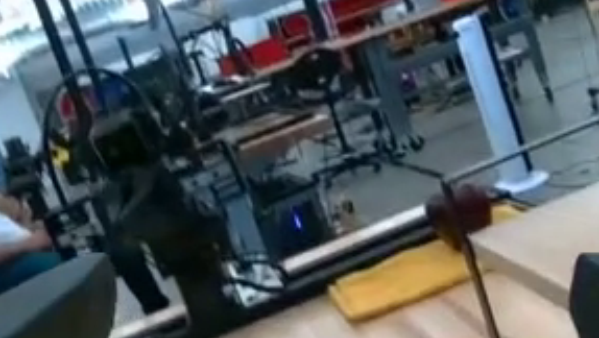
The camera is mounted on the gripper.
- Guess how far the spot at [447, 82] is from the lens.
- 465.8 centimeters
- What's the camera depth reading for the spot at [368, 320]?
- 62.1 centimeters
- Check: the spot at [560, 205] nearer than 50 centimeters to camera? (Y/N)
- Y
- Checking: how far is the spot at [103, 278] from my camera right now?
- 10.3 centimeters
